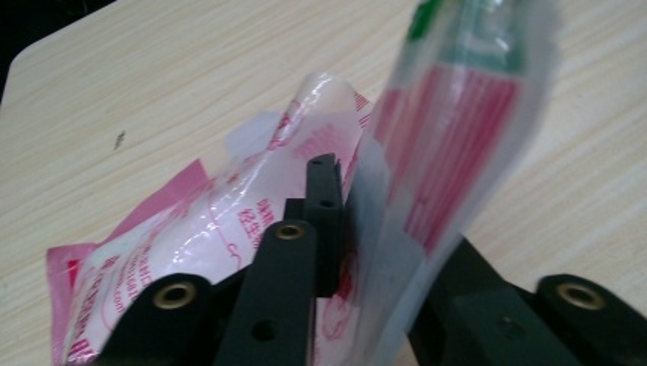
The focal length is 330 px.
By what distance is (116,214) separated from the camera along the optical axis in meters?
0.194

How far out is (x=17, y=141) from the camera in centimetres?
25.8

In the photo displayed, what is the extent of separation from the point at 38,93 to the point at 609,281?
1.332 feet

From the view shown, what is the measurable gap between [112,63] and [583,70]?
33.6 centimetres

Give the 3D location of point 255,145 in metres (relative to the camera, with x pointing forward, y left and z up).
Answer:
(0.191, 0.039, 0.022)

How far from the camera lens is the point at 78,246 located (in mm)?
175

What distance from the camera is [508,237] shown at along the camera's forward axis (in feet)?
0.438

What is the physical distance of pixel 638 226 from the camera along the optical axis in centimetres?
12.4

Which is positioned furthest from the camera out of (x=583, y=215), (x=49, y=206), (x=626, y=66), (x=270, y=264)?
(x=49, y=206)

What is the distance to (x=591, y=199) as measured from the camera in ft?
0.437

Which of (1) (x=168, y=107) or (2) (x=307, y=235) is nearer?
(2) (x=307, y=235)

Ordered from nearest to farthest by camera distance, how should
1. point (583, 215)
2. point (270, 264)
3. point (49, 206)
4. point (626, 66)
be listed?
point (270, 264)
point (583, 215)
point (626, 66)
point (49, 206)

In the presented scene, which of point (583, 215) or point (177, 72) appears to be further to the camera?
point (177, 72)

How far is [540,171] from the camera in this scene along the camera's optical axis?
0.472ft

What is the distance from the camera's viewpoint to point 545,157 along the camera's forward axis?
0.481 ft

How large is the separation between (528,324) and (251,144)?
6.57 inches

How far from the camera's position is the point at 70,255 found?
0.169m

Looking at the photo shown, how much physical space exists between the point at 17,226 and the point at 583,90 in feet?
1.091

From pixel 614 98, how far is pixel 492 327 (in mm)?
162

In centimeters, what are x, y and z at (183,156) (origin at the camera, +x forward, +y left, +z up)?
(20.3, 8.6, 1.7)

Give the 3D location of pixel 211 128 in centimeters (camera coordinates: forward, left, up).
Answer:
(21.0, 7.1, 3.5)

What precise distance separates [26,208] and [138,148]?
8.2 centimetres
